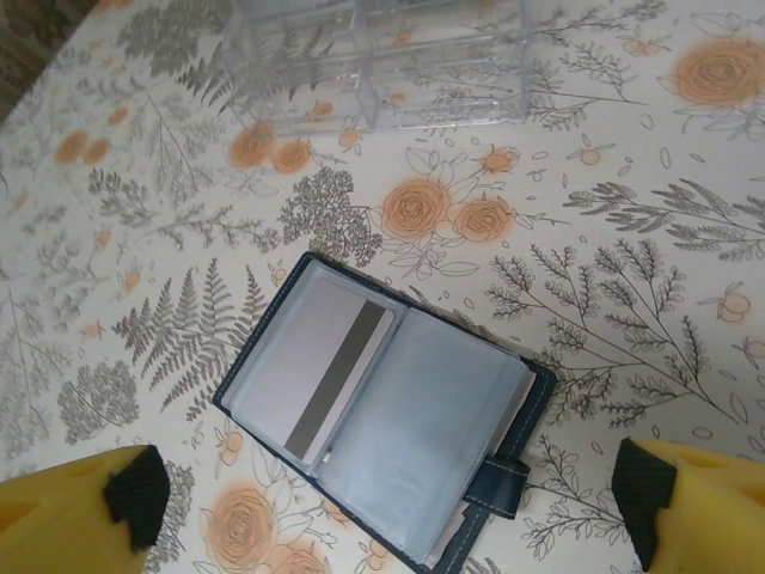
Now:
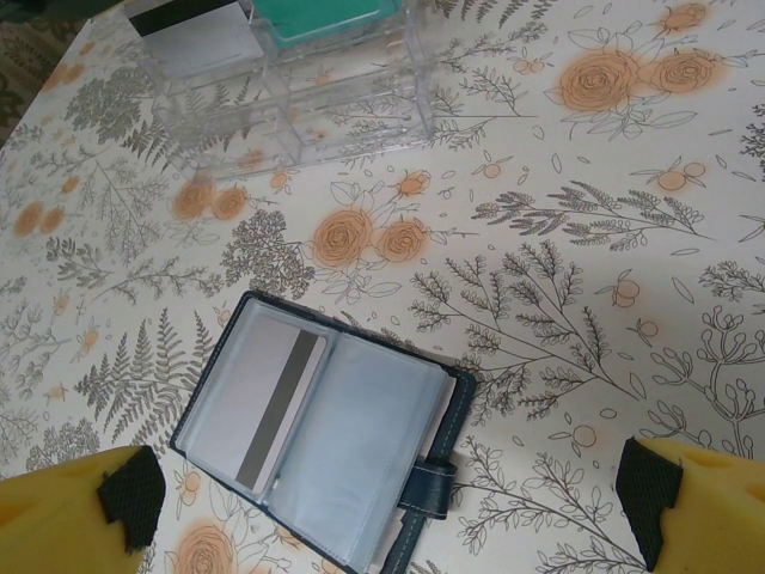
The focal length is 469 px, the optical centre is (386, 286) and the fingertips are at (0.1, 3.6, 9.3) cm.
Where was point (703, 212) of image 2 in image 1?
out of view
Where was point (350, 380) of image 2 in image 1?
[418, 359]
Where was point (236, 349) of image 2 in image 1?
[293, 311]
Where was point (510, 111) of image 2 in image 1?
[617, 95]
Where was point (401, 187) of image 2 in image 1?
[485, 162]
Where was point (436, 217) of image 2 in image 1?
[524, 199]
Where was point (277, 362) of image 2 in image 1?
[338, 331]
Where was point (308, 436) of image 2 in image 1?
[366, 412]
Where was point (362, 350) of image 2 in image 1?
[433, 330]
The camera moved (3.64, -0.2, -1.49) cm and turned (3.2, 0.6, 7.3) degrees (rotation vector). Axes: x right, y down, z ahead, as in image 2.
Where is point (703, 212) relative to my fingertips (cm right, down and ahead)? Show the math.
Same point in image 1: out of view, so can't triangulate
Depth by eye ≈ 21.3 cm
Right of the camera ≈ 14.6 cm
Down from the camera ≈ -3.4 cm
Offset = (right, down, depth) - fingertips = (14.6, -3.4, 21.3) - (0.1, 3.6, 9.3) = (14.5, -7.0, 12.0) cm
Would the fingertips close on that exact spot? no
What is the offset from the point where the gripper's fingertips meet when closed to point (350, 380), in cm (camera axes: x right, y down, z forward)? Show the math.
Same point in image 1: (418, 359)
Lens distortion: small
Corrected for the turn = (418, 359) rotated by (-3.2, -0.6, -7.3) degrees = (424, 382)
Parallax in x = 424 - 350 = 74 px
Pixels from centre = 424 - 386 = 38 px
Depth = (focal length · move right - pixels from centre · move ahead) / parallax = (469 · 3.64 - 38 · (-1.49)) / 74 = (1707.16 - (-56.62)) / 74 = 1763.78 / 74 = 23.8 cm
Right of the camera = (x - centre x) · depth / focal length = (350 - 386) · 23.8 / 469 = -1.8 cm
Down from the camera = (y - centre y) · depth / focal length = (380 - 286) · 23.8 / 469 = 4.8 cm
Offset = (right, down, depth) - fingertips = (-1.8, 4.8, 23.8) - (0.1, 3.6, 9.3) = (-1.9, 1.2, 14.5) cm
Would the fingertips close on that exact spot? no
